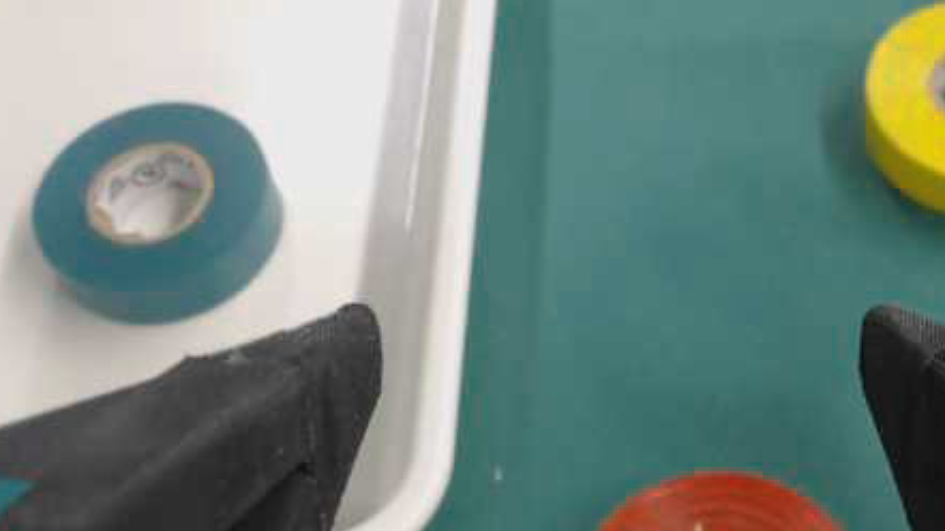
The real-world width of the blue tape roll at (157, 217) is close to 2.7 in.
